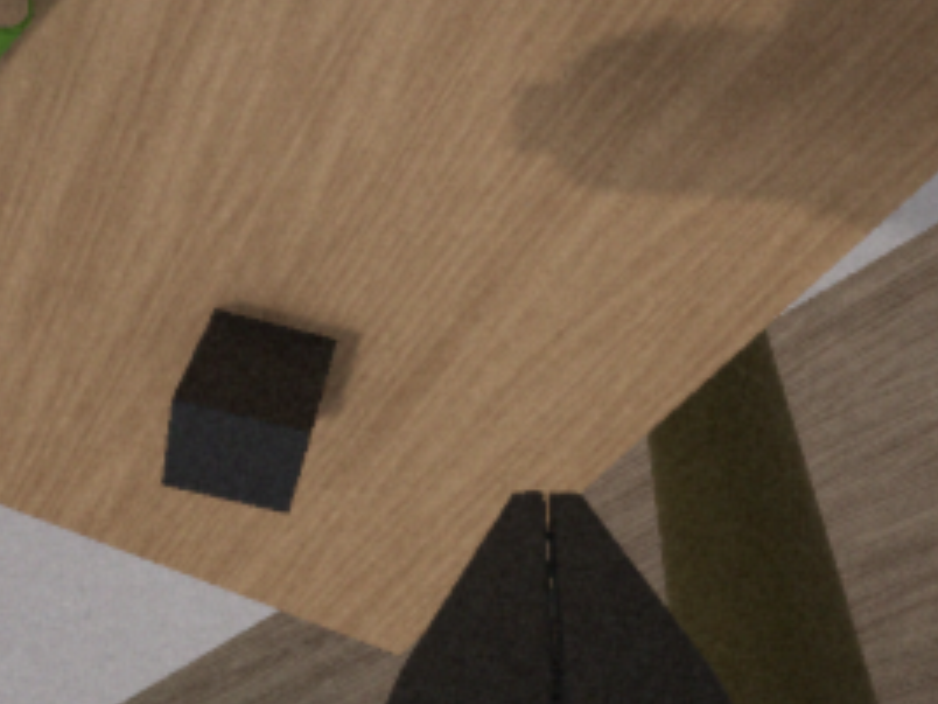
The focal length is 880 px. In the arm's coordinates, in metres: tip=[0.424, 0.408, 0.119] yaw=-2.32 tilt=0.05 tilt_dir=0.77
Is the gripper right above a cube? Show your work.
Cube: at (246, 411)
Where the gripper would land: (547, 183)
Offset right in the picture ≈ -0.070 m
Offset up in the picture ≈ -0.048 m
Picture right, in the arm's axes = (cos(yaw), sin(yaw)) = (cos(-2.32), sin(-2.32)) = (-0.681, -0.732)
Picture up, in the arm's axes = (-sin(yaw), cos(yaw)) = (0.732, -0.681)
Move = offset right × picture right + offset up × picture up = -0.070 × (-0.681, -0.732) + (-0.048) × (0.732, -0.681) = (0.013, 0.084) m
New position = tip + move = (0.424, 0.408) + (0.013, 0.084) = (0.437, 0.492) m
Distance to move = √(0.013² + 0.084²) = 0.085 m
Lined up (within 0.02 m)? 0.085 ≥ 0.02, so no
